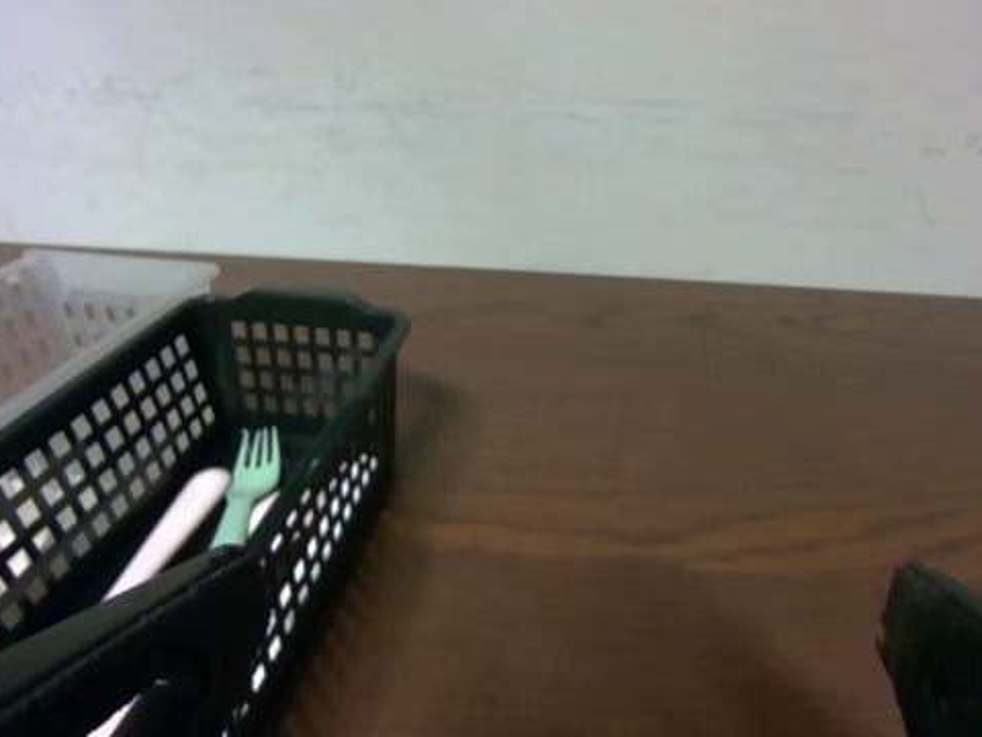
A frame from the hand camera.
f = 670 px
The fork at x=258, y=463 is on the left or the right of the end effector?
left
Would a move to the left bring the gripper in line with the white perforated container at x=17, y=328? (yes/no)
yes
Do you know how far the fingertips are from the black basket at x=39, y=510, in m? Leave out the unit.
0.27
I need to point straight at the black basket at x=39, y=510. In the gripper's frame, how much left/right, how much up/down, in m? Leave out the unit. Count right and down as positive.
[-0.21, 0.09]
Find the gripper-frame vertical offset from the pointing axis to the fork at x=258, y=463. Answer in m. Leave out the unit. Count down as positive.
0.13
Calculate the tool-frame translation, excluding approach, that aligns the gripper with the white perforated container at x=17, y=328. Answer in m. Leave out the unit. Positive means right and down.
[-0.31, 0.06]
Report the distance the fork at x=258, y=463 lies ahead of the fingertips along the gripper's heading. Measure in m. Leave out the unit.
0.23
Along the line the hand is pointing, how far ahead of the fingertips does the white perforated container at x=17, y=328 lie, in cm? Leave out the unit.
27
